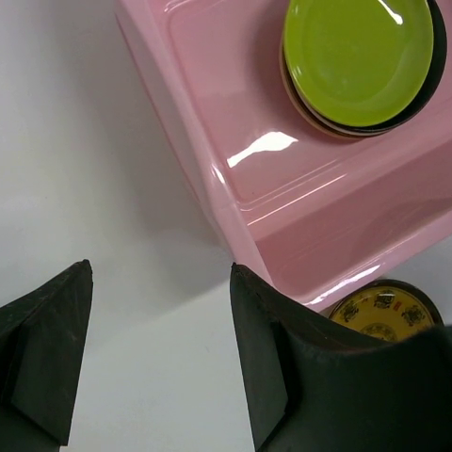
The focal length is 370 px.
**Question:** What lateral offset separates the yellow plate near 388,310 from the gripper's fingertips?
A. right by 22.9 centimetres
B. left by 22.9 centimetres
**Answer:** A

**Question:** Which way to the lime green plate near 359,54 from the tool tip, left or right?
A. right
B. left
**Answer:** A

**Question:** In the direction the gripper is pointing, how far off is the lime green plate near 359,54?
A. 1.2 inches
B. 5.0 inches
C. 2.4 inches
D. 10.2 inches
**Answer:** D

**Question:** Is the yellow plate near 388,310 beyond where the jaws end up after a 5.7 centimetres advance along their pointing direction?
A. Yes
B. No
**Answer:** A

